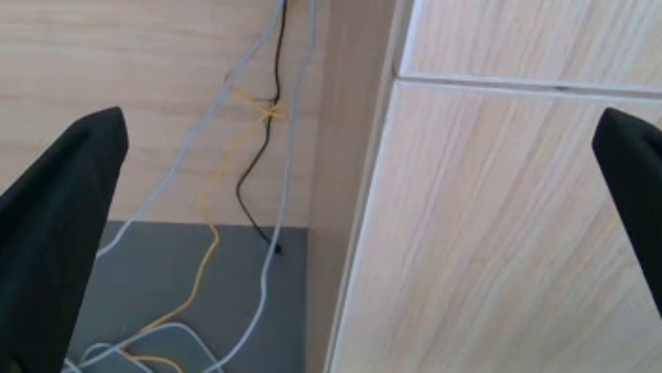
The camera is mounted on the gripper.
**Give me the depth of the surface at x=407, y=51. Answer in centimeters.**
~30.2cm

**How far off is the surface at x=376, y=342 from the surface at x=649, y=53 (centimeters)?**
~34.2cm

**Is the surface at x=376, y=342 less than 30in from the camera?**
yes

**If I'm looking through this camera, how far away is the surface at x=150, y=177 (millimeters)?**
~1176mm

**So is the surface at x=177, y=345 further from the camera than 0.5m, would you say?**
yes

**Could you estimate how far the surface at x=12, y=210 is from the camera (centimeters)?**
~9.9cm

